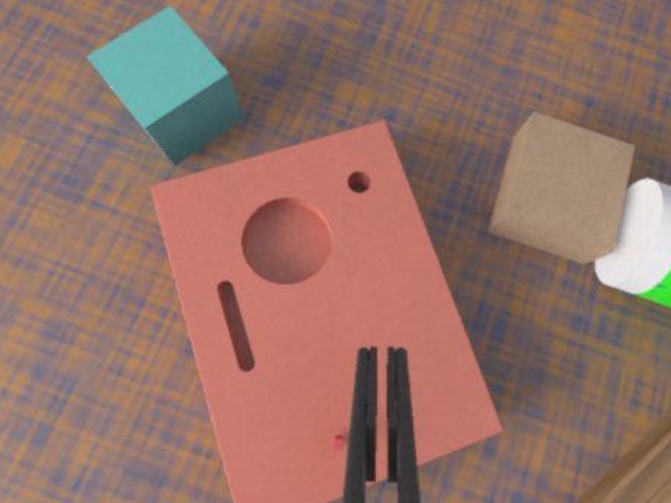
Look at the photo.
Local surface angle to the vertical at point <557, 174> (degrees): 90 degrees
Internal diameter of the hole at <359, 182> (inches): 0.5 inches
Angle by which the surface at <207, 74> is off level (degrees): 1 degree
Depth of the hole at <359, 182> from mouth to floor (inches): 0.8 inches
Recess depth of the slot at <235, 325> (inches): 0.5 inches
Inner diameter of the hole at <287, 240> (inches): 1.9 inches
